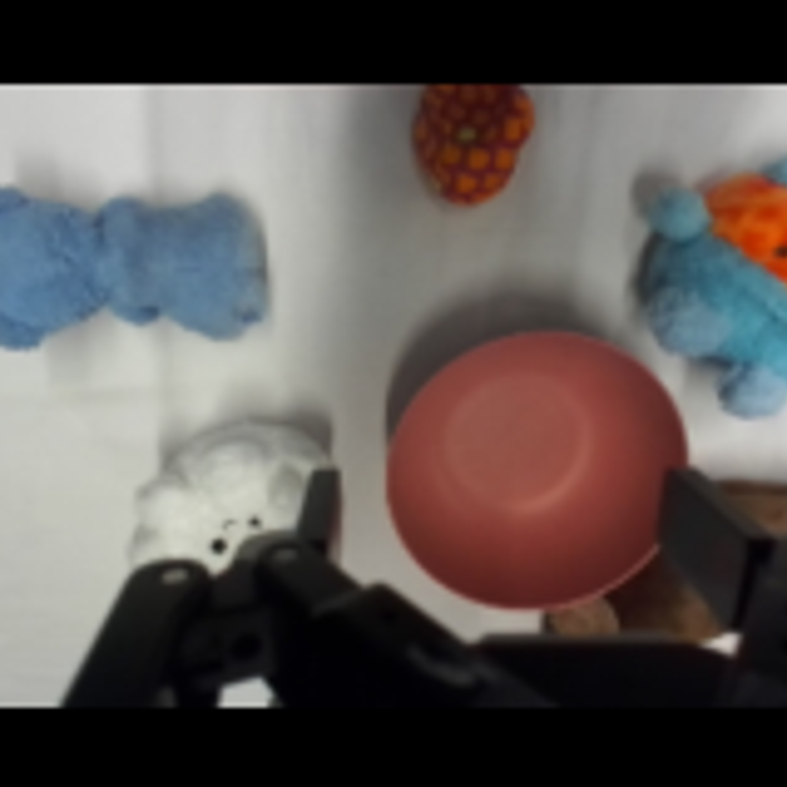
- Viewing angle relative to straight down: 16°
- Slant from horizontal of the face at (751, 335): 9°
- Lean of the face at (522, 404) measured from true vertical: 90°
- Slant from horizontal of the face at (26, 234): 27°
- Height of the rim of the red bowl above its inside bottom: 2.1 inches
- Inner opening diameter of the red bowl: 6.6 inches
